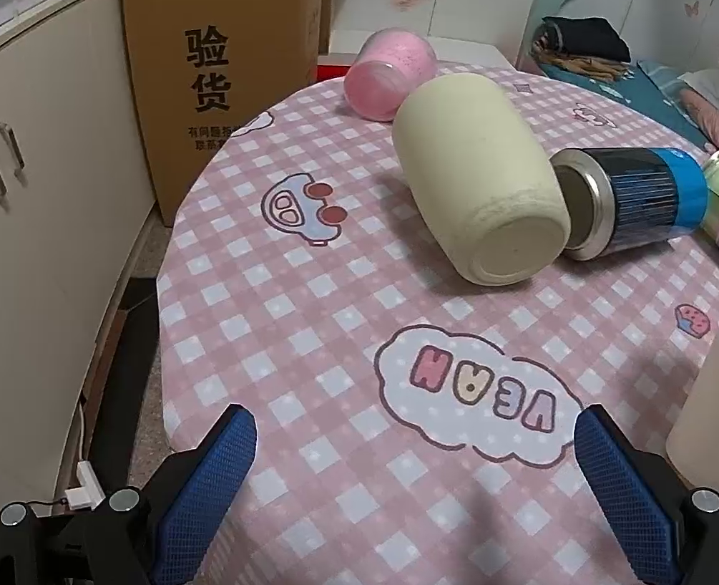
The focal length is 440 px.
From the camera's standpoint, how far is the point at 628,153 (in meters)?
0.212

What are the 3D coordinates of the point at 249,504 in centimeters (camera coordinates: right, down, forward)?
(-4.3, 7.8, 14.7)

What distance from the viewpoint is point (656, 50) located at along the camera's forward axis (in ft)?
4.478

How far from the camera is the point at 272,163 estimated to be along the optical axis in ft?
0.947

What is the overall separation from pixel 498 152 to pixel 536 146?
0.030 metres

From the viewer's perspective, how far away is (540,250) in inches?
7.80

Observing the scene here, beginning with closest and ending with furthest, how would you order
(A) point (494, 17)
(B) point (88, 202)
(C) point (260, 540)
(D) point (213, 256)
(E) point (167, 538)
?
(E) point (167, 538), (C) point (260, 540), (D) point (213, 256), (B) point (88, 202), (A) point (494, 17)

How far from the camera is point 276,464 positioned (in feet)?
0.521

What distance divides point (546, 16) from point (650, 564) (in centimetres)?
180.6

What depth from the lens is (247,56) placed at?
875 millimetres

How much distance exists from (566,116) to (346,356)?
13.75 inches

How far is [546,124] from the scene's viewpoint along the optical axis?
0.363 meters

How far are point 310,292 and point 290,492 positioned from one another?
0.098 meters

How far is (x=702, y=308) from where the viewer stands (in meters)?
0.222

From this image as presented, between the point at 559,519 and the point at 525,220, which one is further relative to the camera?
the point at 525,220

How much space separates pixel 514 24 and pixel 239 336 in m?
1.729

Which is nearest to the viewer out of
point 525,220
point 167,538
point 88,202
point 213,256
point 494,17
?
point 167,538

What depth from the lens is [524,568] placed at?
5.21 inches

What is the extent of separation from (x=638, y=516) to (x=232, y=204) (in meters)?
0.253

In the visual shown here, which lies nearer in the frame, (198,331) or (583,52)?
(198,331)

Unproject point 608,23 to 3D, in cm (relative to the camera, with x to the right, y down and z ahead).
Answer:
(89.1, -101.4, 121.4)

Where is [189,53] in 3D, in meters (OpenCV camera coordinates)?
(-0.409, -0.543, 0.856)

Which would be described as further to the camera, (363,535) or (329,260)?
(329,260)
